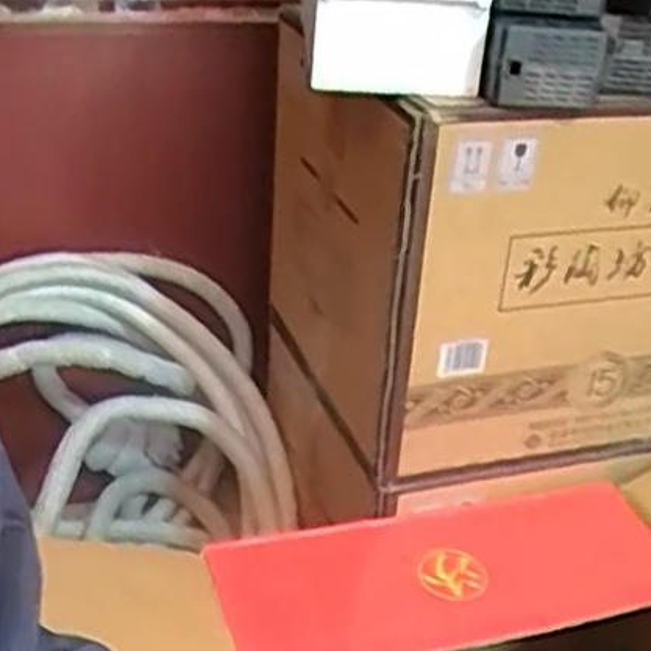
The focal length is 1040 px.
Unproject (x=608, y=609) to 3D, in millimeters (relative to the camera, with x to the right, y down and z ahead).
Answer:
(214, 215, 778)

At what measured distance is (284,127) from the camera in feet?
3.133

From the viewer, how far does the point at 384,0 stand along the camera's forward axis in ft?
2.195

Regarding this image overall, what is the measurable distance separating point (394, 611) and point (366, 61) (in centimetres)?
39.7

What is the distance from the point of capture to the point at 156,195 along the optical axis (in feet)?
3.564

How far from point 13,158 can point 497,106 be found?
0.558m

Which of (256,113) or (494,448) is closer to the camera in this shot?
(494,448)

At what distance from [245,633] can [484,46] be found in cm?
43.6

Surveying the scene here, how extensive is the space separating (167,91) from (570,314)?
47.6 cm

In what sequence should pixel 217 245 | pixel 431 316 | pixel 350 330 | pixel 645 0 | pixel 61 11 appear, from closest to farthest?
pixel 645 0 < pixel 431 316 < pixel 350 330 < pixel 61 11 < pixel 217 245

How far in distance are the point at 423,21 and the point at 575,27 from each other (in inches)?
3.91

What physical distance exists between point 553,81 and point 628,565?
0.385 meters

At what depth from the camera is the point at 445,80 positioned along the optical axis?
701 millimetres

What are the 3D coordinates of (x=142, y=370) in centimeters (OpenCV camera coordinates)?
(-18.6, 4.6, 106.2)

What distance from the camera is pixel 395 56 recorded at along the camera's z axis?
26.94 inches

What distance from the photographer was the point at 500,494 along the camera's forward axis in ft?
2.890

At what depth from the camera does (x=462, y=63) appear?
2.295ft

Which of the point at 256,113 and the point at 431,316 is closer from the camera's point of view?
the point at 431,316

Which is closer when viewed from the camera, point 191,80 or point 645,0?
point 645,0

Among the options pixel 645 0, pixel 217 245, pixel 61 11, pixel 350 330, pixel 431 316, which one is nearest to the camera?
pixel 645 0

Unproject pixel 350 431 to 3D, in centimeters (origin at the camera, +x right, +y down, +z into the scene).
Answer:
(2.2, 9.2, 89.6)

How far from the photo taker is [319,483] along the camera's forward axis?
1.021 meters

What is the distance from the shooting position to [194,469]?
1210 millimetres
